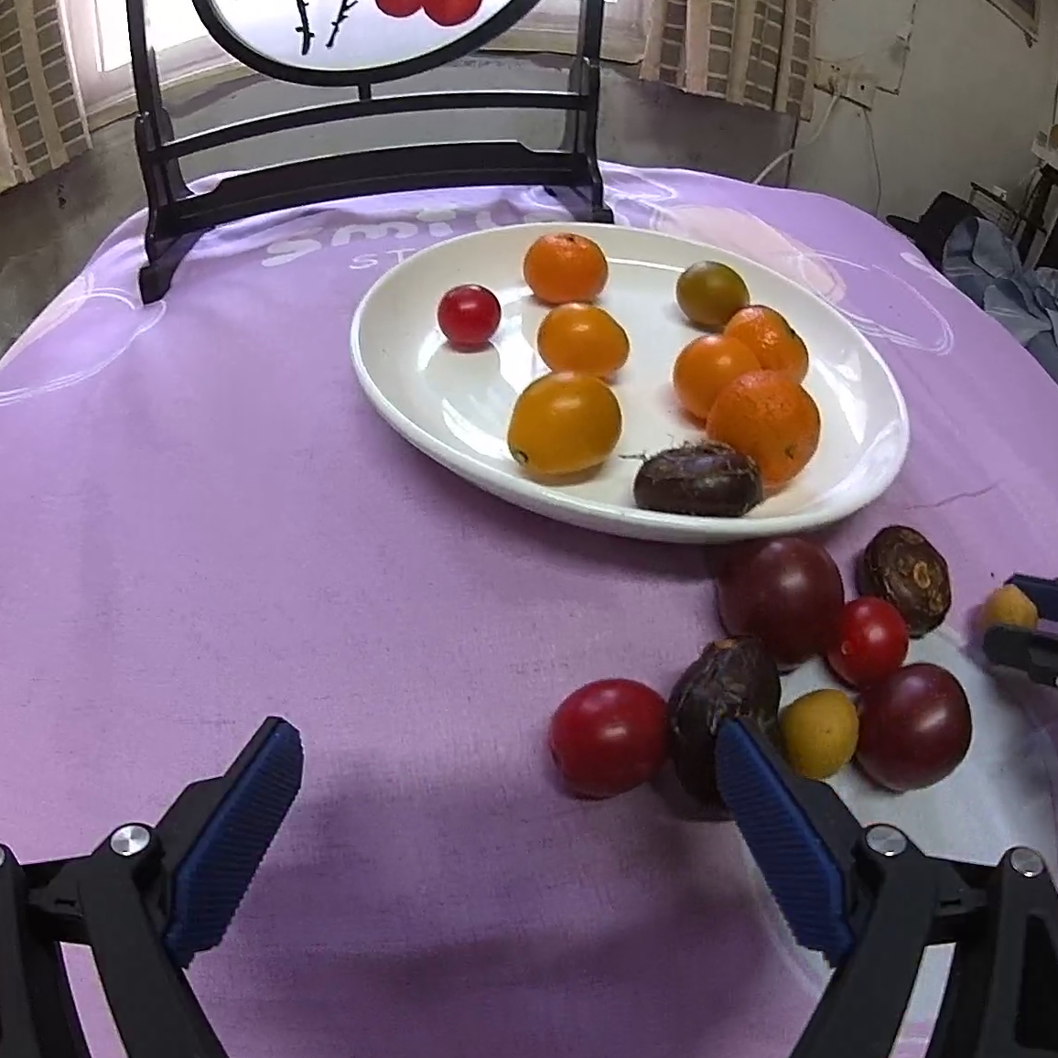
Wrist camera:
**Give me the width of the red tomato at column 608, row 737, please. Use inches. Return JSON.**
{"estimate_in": 1.2}

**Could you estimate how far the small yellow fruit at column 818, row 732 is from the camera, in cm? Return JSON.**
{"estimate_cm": 13.4}

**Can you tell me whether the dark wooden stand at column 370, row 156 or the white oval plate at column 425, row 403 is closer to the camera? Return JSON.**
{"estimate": "white oval plate"}

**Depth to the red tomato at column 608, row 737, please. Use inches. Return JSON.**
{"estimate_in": 5.0}

